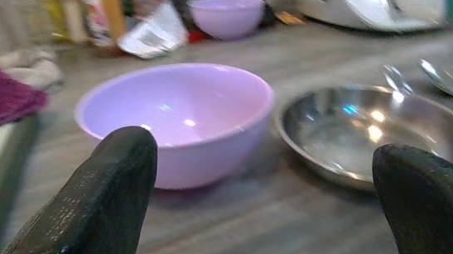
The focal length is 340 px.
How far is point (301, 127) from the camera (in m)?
0.304
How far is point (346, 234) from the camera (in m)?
0.216
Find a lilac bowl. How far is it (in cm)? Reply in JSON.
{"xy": [175, 118], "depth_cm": 30.5}
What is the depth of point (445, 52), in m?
0.537
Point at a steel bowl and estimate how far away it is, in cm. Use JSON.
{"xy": [380, 126], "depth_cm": 31.4}
